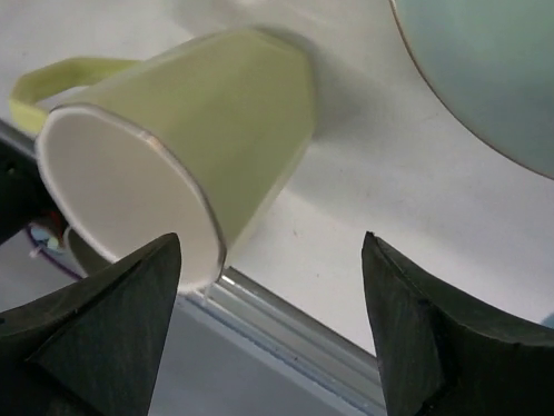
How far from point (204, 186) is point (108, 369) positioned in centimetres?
5.8

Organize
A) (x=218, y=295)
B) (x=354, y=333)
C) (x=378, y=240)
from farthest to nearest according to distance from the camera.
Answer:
1. (x=218, y=295)
2. (x=354, y=333)
3. (x=378, y=240)

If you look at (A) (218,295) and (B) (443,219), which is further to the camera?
(A) (218,295)

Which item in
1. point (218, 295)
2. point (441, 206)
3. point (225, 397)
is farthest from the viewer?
point (225, 397)

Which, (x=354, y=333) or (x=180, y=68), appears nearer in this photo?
(x=180, y=68)

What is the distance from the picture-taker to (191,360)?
0.512 meters

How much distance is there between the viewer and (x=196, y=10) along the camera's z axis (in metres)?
0.225

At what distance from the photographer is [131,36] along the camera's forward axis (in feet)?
0.840

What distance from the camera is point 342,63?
0.207m

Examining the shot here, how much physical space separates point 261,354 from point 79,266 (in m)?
0.201

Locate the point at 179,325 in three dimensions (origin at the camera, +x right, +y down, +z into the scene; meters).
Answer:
(-0.103, 0.123, 0.468)

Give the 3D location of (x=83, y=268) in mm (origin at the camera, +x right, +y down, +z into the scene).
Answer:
(-127, 40, 291)

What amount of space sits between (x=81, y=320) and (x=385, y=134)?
0.175 m

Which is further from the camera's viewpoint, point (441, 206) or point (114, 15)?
point (114, 15)

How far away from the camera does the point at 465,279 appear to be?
253mm

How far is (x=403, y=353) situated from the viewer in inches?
3.81

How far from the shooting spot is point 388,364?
111mm

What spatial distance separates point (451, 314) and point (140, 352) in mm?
75

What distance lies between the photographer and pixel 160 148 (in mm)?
128

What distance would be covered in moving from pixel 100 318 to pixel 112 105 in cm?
7.0

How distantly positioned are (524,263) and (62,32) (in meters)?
0.310

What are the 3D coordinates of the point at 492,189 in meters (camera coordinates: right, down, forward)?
(0.105, -0.009, 0.211)

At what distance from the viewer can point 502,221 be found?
219mm
